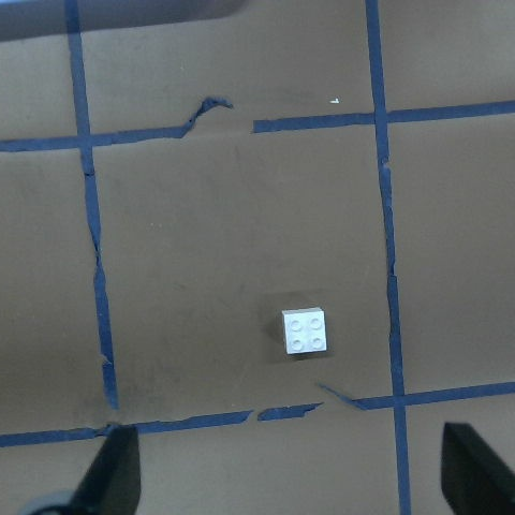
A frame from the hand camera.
Estimate how much forward motion is left before the fingertips draw even with the white block. Report lengths in m. Roughly is fine. Leave out the unit.
0.23
Is the gripper more to the left than the white block is?
Yes
